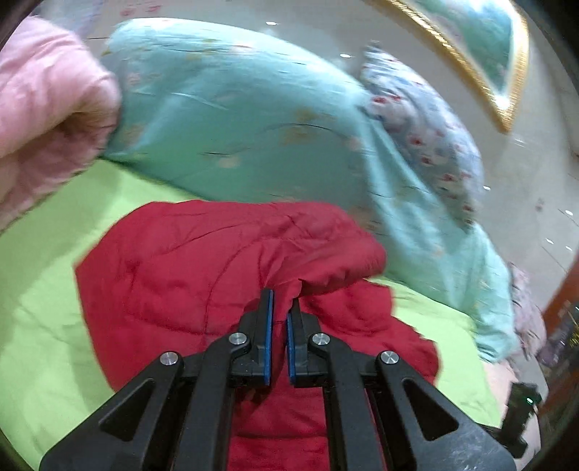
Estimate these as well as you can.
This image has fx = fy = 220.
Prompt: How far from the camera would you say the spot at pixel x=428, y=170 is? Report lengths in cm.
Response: Depth: 43.9 centimetres.

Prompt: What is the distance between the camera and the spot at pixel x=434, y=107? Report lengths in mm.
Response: It's about 353 millimetres away.

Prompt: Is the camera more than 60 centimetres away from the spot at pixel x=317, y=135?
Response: no

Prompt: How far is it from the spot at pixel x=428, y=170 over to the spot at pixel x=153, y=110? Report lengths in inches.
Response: It comes to 23.7 inches.

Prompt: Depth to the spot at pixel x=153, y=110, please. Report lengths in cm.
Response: I'd say 30.2 centimetres.

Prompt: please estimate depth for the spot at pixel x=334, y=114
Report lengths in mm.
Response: The spot at pixel x=334, y=114 sits about 330 millimetres away.

